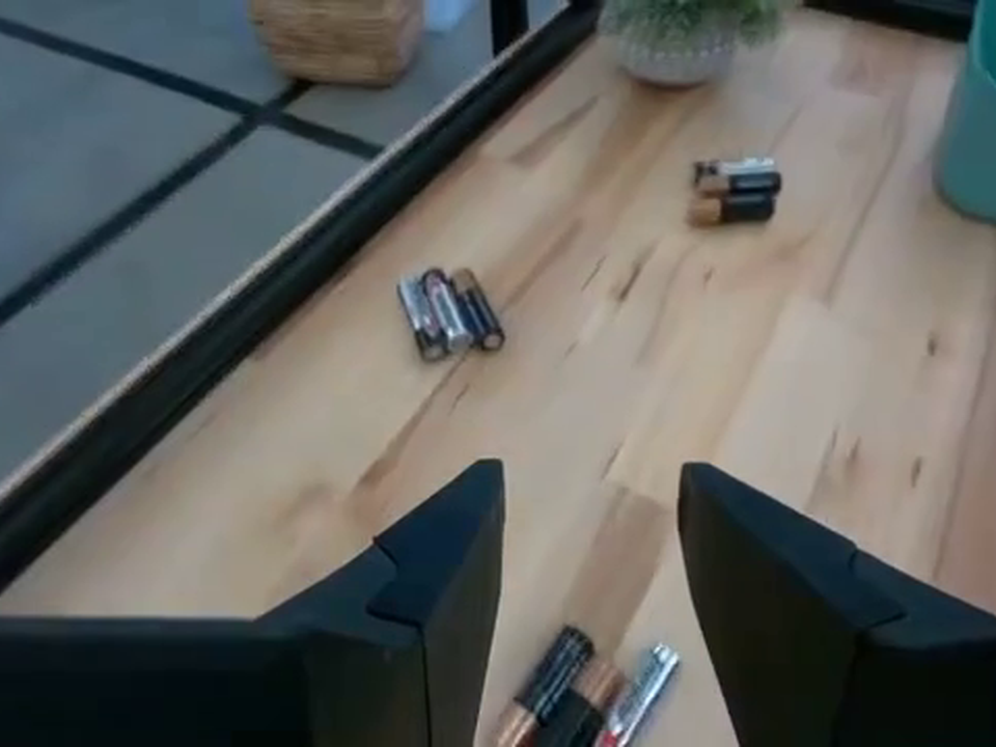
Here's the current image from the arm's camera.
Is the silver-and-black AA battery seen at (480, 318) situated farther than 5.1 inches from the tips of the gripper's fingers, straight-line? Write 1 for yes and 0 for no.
1
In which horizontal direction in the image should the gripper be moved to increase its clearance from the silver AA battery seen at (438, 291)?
right
